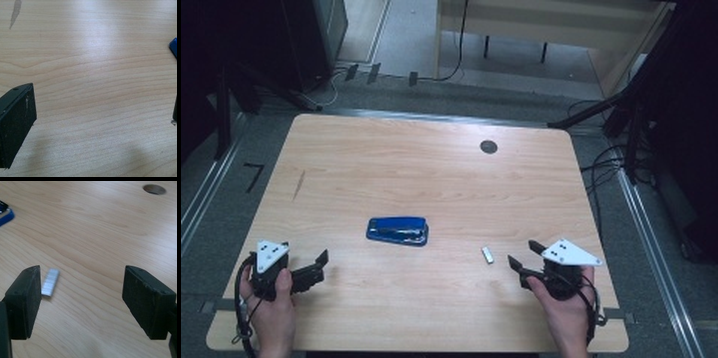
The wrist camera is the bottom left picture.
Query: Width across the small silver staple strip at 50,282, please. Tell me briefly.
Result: Looks like 1.4 centimetres.
